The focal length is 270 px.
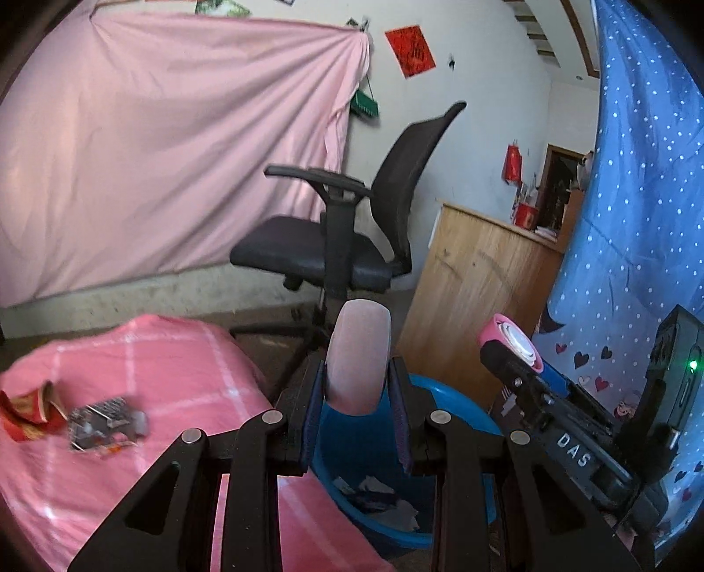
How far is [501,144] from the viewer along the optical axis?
1789mm

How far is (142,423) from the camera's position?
15.6 cm

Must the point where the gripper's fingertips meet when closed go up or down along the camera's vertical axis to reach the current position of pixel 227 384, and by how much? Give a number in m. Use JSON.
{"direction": "down", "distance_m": 0.049}

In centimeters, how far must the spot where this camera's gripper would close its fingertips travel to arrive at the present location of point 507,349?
9.1

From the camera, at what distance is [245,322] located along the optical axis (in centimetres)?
114.7

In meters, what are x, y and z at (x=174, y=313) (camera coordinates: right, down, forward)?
(-0.801, 0.076, 1.011)

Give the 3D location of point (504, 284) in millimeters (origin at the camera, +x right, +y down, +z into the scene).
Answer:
(350, -28, 556)

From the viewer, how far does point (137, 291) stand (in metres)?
0.86

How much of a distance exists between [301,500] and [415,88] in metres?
1.69

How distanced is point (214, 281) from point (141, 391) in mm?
998

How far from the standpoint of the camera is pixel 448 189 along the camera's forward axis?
1.65m

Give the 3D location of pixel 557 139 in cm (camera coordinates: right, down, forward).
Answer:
(249.1, -192.5, 215.4)

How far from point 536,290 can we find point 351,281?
42.3 centimetres

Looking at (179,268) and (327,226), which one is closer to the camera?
(327,226)

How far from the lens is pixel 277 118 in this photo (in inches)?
33.61

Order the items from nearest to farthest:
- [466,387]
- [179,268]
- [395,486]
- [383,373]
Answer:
[383,373], [395,486], [466,387], [179,268]

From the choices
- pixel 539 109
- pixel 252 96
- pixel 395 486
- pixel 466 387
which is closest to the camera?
pixel 395 486

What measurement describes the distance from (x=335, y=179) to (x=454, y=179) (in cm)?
149.4

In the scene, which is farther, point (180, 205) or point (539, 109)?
point (539, 109)

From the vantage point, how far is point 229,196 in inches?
35.36

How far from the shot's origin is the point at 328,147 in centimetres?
100.6

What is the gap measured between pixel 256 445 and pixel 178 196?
1031 millimetres

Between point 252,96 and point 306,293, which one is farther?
point 306,293

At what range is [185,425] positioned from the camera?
6.79 inches

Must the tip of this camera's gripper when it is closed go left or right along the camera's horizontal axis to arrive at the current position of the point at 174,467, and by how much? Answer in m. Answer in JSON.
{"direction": "left", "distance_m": 0.050}

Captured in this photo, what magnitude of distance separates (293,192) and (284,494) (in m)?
1.08

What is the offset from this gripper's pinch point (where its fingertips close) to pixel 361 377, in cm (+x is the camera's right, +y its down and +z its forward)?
(0.3, -0.1, -2.2)
